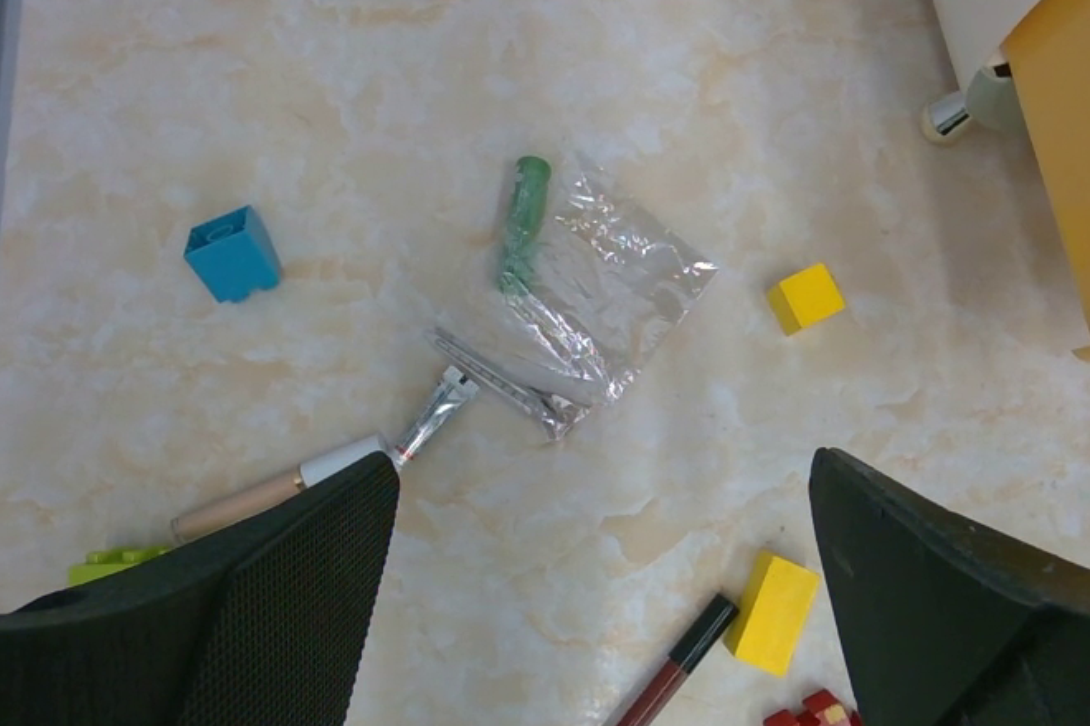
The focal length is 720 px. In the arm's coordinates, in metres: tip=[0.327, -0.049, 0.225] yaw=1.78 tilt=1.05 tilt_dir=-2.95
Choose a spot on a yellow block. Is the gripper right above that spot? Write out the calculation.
Yellow block: pixel (763, 634)
Where the gripper would land: (586, 487)
Gap right in the picture ~ 0.080 m
Gap up in the picture ~ -0.066 m
Picture right, in the arm's axes = (cos(yaw), sin(yaw)) = (cos(1.78), sin(1.78)) = (-0.208, 0.978)
Picture up, in the arm's axes = (-sin(yaw), cos(yaw)) = (-0.978, -0.208)
Move = gap right * picture right + gap up * picture up = 0.080 * (-0.208, 0.978) + (-0.066) * (-0.978, -0.208) = (0.048, 0.092) m
Goal = tip + move = (0.327, -0.049) + (0.048, 0.092) = (0.375, 0.043) m
Length of the move = sqrt(0.048**2 + 0.092**2) = 0.104 m
Lined up (within 0.02 m)? 0.104 >= 0.02, so no
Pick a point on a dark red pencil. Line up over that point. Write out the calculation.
Dark red pencil: pixel (710, 626)
Where the gripper would land: (586, 487)
Gap right in the picture ~ 0.058 m
Gap up in the picture ~ -0.063 m
Picture right, in the arm's axes = (cos(yaw), sin(yaw)) = (cos(1.78), sin(1.78)) = (-0.208, 0.978)
Picture up, in the arm's axes = (-sin(yaw), cos(yaw)) = (-0.978, -0.208)
Move = gap right * picture right + gap up * picture up = 0.058 * (-0.208, 0.978) + (-0.063) * (-0.978, -0.208) = (0.050, 0.070) m
Goal = tip + move = (0.327, -0.049) + (0.050, 0.070) = (0.377, 0.021) m
Length of the move = sqrt(0.050**2 + 0.070**2) = 0.086 m
Lined up already (within 0.02 m)? 0.086 >= 0.02, so no
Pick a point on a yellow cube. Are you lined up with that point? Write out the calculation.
Yellow cube: pixel (803, 299)
Where the gripper would land: (586, 487)
Gap right in the picture ~ 0.103 m
Gap up in the picture ~ 0.090 m
Picture right, in the arm's axes = (cos(yaw), sin(yaw)) = (cos(1.78), sin(1.78)) = (-0.208, 0.978)
Picture up, in the arm's axes = (-sin(yaw), cos(yaw)) = (-0.978, -0.208)
Move = gap right * picture right + gap up * picture up = 0.103 * (-0.208, 0.978) + 0.090 * (-0.978, -0.208) = (-0.109, 0.082) m
Goal = tip + move = (0.327, -0.049) + (-0.109, 0.082) = (0.218, 0.033) m
Length of the move = sqrt((-0.109)**2 + 0.082**2) = 0.136 m
Lined up (within 0.02 m)? 0.136 >= 0.02, so no
